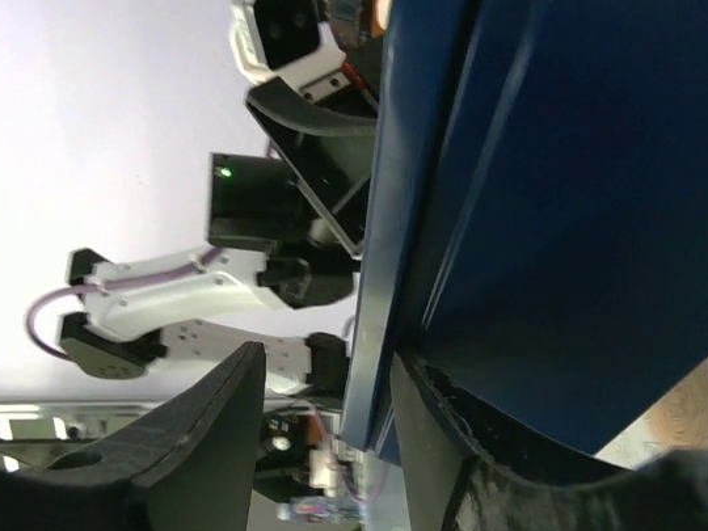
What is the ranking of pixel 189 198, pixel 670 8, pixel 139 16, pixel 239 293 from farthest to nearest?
pixel 189 198
pixel 139 16
pixel 239 293
pixel 670 8

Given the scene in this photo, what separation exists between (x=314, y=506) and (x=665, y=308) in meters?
1.18

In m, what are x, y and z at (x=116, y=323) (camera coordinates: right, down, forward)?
(-0.212, 0.051, 0.494)

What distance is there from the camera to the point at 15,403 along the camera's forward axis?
105.9 centimetres

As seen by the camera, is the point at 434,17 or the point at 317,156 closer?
the point at 434,17

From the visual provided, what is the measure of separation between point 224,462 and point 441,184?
6.3 centimetres

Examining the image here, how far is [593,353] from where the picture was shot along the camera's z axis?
13.4 centimetres

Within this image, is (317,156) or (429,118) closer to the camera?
(429,118)

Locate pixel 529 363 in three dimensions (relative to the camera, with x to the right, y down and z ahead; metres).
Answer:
(0.043, 0.024, 0.141)

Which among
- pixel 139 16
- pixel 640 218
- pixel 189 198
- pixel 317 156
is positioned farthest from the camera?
pixel 189 198

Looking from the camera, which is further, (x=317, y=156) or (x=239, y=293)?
(x=239, y=293)

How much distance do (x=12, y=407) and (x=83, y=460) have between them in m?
1.20

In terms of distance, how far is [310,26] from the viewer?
1.080ft

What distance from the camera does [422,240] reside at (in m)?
0.12

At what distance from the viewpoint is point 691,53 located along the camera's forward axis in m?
0.08

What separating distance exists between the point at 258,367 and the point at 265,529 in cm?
286.3

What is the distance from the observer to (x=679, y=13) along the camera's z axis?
81mm

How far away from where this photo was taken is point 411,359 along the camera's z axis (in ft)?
0.42

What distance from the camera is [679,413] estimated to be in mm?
221

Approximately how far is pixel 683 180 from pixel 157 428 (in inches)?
3.77

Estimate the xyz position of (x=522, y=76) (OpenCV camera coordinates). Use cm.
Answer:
(2.6, -3.0, 9.1)

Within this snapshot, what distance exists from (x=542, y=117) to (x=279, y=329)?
3.235ft

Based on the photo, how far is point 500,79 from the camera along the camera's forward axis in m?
0.09
